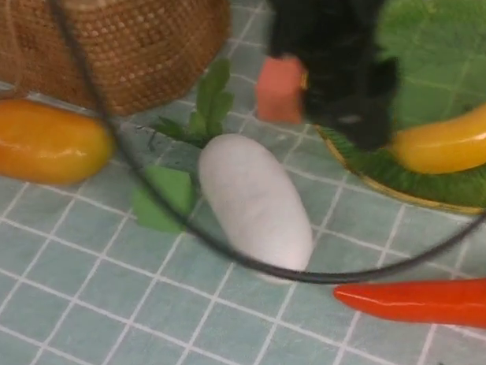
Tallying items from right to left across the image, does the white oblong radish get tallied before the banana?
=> No
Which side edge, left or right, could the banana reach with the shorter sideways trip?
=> Right
